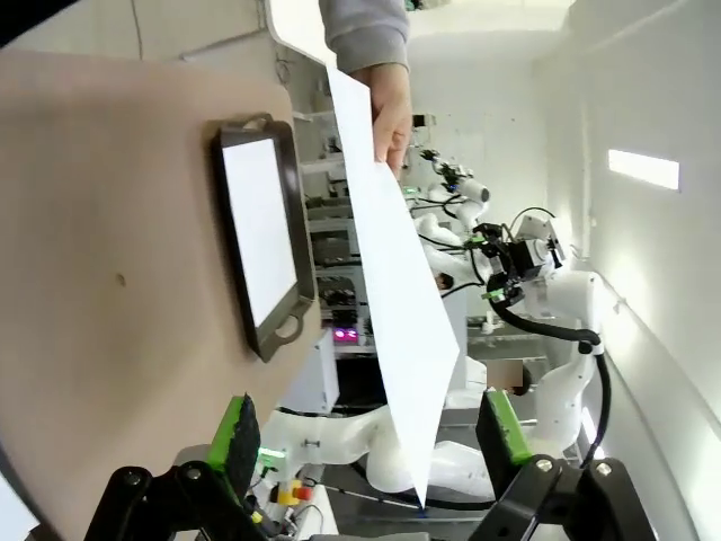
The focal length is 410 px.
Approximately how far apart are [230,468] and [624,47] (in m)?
3.682

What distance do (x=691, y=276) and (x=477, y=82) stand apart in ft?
11.991

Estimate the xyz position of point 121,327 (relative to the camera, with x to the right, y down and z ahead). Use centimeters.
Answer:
(-24.7, 5.7, 37.3)

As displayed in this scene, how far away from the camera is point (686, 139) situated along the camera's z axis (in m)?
1.857

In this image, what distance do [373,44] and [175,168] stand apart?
0.947 ft

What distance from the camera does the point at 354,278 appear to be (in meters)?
2.308

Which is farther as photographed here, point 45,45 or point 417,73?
point 417,73

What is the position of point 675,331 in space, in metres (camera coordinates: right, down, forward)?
(2.151, 0.400, 2.136)

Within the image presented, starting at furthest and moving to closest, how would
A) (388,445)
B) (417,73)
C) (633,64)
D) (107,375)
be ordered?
1. (417,73)
2. (633,64)
3. (388,445)
4. (107,375)

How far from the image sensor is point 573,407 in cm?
78.1

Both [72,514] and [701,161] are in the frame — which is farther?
[701,161]

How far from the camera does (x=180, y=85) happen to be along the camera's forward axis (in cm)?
46.9

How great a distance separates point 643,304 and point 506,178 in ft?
9.070

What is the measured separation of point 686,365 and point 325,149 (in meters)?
3.639

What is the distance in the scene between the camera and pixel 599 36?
2.778 meters

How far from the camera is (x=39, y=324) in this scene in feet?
0.886

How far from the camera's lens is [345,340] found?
3.048 meters

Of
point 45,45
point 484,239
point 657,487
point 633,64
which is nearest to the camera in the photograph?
point 484,239

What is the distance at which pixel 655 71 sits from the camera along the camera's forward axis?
2.062m

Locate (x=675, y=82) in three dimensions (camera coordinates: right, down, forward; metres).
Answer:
(2.066, -1.236, 1.841)

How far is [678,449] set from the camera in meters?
1.874

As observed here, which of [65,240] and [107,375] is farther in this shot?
[107,375]

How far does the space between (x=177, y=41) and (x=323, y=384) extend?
2.090m
